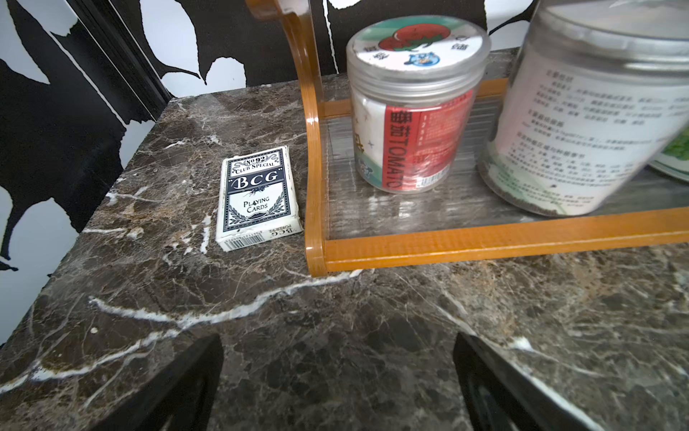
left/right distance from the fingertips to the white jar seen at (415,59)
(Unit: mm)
My estimate is 42 millimetres right.

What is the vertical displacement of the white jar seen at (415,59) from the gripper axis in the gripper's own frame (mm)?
Move 97 millimetres up.

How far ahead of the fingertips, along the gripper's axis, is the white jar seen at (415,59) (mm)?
The white jar seen at (415,59) is 89 millimetres ahead.

